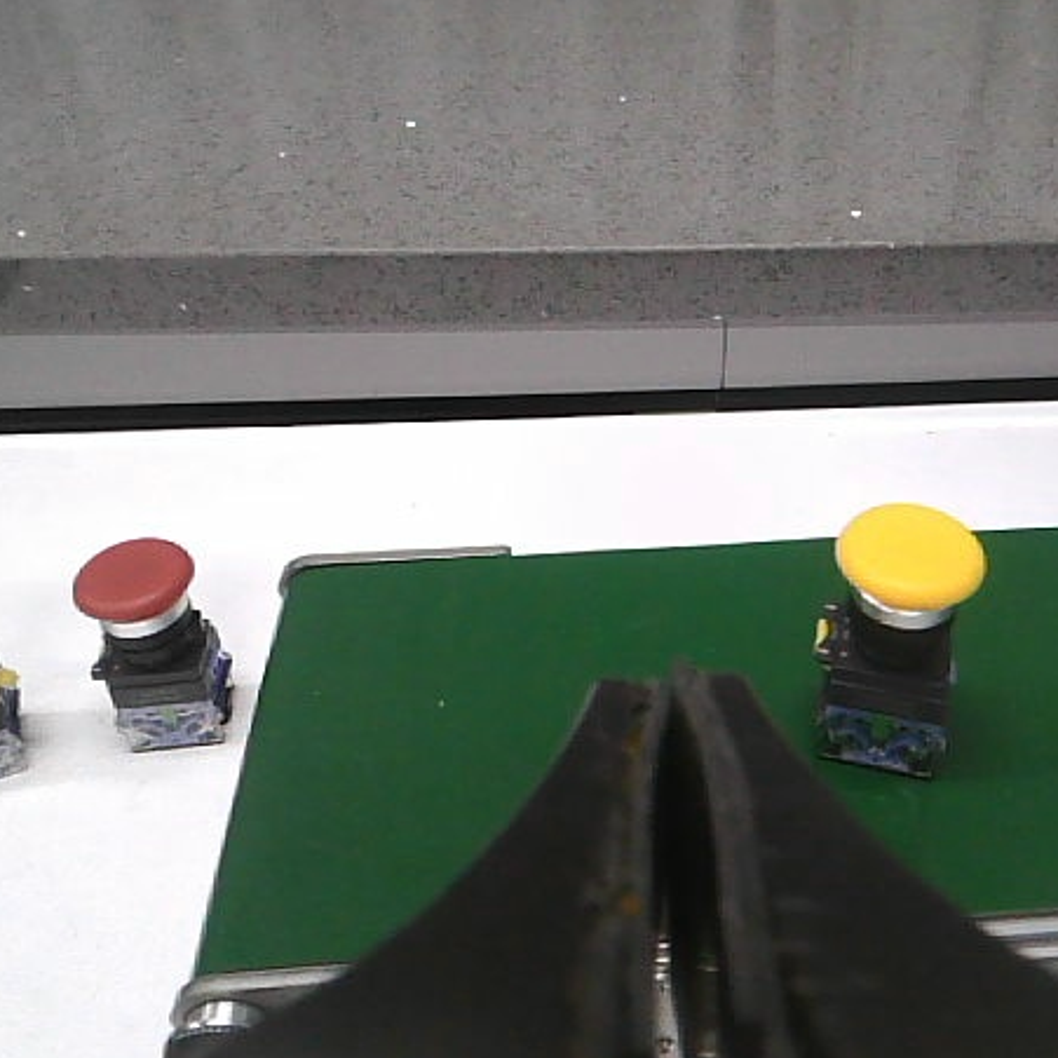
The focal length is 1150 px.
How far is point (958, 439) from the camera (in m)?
0.58
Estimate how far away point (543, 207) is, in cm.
56.6
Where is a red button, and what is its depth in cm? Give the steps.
Pixel: (130, 580)
Edges: (76, 579), (191, 579)
Apparent size = 191 − 76 = 115 px
Physical size ≈ 3.7 cm
Distance = focal length × physical size ÷ apparent size = 1150 × 3.7 ÷ 115 = 37.0 cm
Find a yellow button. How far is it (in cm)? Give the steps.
Pixel: (911, 557)
Edges: (838, 558), (984, 558)
Apparent size = 984 − 838 = 146 px
Physical size ≈ 4.0 cm
Distance = focal length × physical size ÷ apparent size = 1150 × 4.0 ÷ 146 = 31.5 cm
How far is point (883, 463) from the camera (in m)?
0.56
